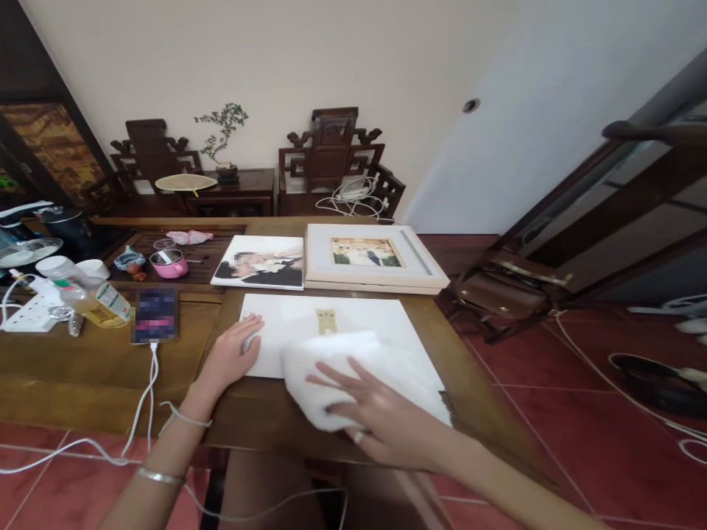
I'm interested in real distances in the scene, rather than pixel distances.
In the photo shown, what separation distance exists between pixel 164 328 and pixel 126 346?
0.088 metres

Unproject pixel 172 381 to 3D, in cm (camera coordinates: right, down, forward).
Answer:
(-26.0, 24.0, 28.2)

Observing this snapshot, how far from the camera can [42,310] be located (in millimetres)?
279

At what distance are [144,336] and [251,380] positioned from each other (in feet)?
0.676

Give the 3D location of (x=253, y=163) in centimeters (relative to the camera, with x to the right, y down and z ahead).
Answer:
(-78.9, -113.8, 185.0)

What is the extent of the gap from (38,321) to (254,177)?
1.321 meters

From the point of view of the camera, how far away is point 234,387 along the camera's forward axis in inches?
11.93

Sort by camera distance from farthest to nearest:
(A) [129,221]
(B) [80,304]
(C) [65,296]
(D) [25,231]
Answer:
1. (A) [129,221]
2. (D) [25,231]
3. (B) [80,304]
4. (C) [65,296]

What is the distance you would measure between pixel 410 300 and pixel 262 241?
0.405 meters

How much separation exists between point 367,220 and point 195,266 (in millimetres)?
624

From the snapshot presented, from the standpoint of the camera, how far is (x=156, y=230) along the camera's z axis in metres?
0.708

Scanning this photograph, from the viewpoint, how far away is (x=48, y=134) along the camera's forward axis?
790 millimetres

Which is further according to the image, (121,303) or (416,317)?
(416,317)

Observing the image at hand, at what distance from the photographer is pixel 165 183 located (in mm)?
1005

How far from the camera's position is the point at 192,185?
41.15 inches

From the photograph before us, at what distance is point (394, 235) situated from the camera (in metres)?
0.724

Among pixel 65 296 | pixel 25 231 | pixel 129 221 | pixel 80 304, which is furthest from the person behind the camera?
pixel 129 221

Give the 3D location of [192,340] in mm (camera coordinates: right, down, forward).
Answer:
(-271, 181, 347)

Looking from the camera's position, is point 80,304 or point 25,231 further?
point 25,231

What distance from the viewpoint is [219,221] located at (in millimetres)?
799

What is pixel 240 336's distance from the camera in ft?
1.090

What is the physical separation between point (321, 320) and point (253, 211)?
4.741ft

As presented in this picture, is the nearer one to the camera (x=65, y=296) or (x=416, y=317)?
(x=65, y=296)
